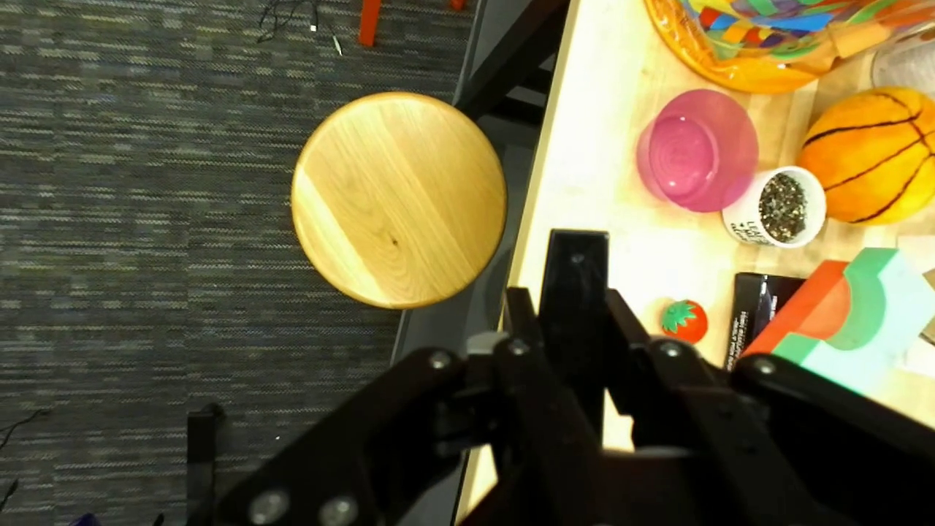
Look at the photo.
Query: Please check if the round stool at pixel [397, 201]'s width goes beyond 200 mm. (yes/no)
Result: yes
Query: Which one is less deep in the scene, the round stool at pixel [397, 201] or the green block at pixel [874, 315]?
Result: the green block
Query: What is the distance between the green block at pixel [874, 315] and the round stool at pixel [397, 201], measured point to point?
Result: 61.0 cm
